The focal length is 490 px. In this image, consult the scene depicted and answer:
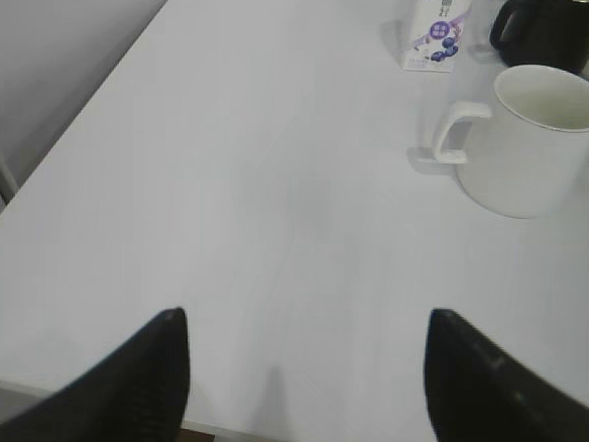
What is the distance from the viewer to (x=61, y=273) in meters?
0.338

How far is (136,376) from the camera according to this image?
0.088 metres

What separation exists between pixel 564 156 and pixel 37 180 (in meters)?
0.396

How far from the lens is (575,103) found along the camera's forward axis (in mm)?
374

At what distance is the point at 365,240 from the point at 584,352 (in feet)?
0.508

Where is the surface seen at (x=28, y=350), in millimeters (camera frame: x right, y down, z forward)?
(-159, 77, 301)

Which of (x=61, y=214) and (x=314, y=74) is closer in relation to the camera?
(x=61, y=214)

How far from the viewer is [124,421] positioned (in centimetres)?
8.3

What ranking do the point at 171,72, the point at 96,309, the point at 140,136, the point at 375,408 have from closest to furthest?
the point at 375,408 < the point at 96,309 < the point at 140,136 < the point at 171,72

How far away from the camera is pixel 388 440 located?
27.7 centimetres

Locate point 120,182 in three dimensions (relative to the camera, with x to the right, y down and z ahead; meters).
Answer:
(-0.139, -0.031, 0.397)

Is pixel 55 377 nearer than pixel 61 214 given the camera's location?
Yes

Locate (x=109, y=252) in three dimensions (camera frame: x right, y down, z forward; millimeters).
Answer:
(-130, 22, 351)

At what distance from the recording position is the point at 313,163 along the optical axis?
420 mm

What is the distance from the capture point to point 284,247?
360mm

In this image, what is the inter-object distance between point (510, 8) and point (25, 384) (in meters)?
0.512

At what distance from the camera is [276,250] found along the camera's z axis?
358 mm

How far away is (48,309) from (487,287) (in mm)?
291

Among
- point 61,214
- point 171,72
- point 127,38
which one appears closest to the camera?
point 61,214

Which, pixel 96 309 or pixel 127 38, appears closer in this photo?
pixel 96 309

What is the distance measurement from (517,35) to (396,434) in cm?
42.0

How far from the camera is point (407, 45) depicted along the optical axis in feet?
1.655

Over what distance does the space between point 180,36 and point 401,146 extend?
0.280m
